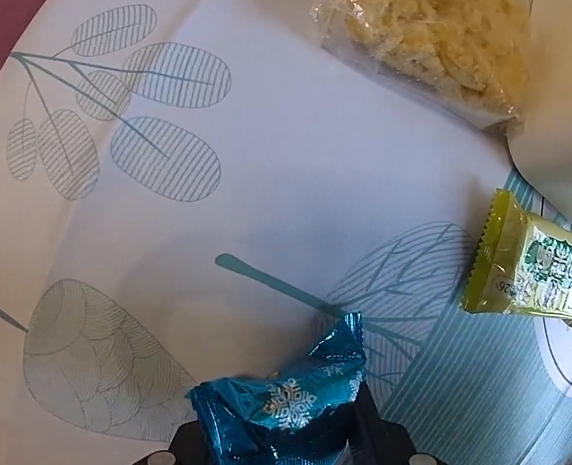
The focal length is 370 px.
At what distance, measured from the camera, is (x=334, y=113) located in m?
0.132

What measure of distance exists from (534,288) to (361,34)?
123 millimetres

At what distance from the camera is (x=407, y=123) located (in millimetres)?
136

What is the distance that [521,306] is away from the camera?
0.133 m

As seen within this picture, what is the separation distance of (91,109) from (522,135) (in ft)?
0.549

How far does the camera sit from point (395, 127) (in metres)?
0.136

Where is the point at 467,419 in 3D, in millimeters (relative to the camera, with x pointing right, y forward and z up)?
(94, 151, -91)

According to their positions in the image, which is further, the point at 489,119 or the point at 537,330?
the point at 537,330

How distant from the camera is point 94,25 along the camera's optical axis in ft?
0.379

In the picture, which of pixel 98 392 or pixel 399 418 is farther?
pixel 399 418

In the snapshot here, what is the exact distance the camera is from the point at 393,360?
14.2cm

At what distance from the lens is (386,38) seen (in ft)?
0.352

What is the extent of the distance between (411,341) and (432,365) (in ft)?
0.057

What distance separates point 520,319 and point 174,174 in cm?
17.0

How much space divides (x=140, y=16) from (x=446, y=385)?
206mm

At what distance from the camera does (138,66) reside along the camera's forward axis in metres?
0.120

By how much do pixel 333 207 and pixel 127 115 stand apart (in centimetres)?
8.3

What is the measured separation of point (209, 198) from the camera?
0.417 feet

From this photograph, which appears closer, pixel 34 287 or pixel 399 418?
pixel 34 287

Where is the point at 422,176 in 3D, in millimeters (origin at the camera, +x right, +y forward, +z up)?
(54, 139, 24)

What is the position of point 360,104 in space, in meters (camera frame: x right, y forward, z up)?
(0.028, 0.133, 0.050)
